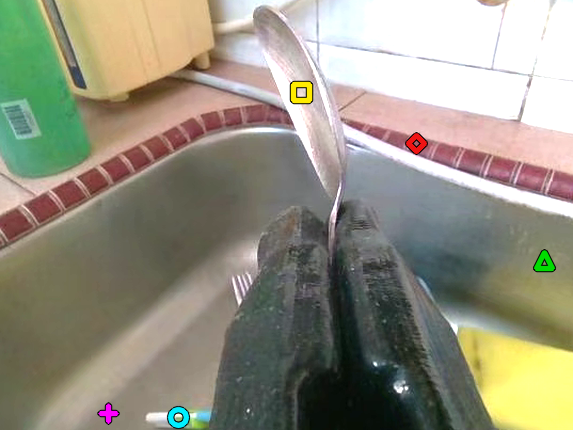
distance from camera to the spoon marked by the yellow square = 108 mm
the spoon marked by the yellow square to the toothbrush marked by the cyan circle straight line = 278 mm
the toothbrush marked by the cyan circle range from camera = 310 mm
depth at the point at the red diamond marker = 315 mm
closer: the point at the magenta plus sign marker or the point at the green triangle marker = the point at the green triangle marker
